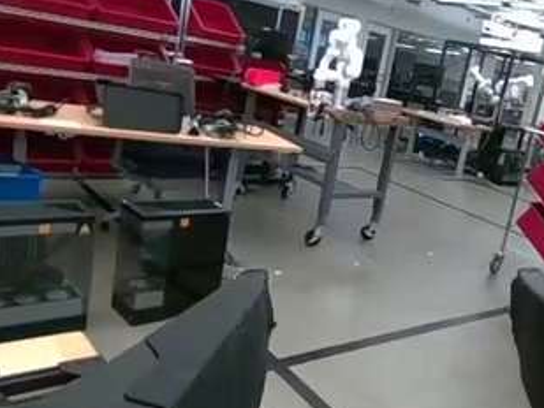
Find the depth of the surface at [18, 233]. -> 7.6 ft
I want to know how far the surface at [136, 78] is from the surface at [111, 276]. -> 4.0 ft
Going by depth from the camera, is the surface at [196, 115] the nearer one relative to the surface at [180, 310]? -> no
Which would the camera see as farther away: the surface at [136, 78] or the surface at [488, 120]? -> the surface at [488, 120]
